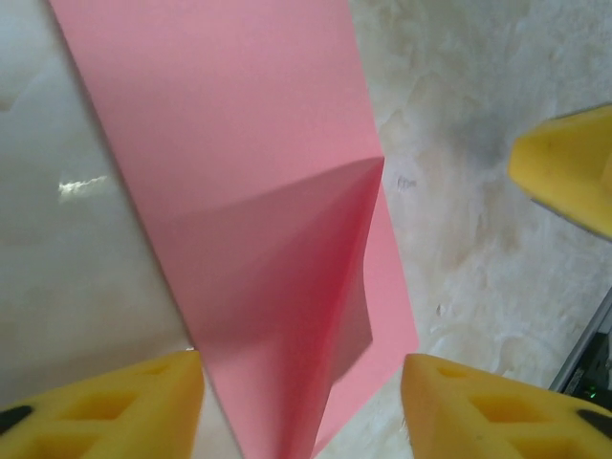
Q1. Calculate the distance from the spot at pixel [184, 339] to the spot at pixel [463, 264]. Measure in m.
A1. 0.155 m

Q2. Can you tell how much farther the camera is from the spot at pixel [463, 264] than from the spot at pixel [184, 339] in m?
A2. 0.097 m

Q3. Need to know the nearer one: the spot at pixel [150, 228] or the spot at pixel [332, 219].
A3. The spot at pixel [150, 228]

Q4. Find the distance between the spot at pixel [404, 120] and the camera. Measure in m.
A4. 0.160 m

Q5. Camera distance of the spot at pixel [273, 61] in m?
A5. 0.116 m

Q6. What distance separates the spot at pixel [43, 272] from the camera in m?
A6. 0.083 m

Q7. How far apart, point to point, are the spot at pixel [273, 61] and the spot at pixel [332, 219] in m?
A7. 0.056 m

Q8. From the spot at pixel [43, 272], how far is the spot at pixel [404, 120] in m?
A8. 0.140 m

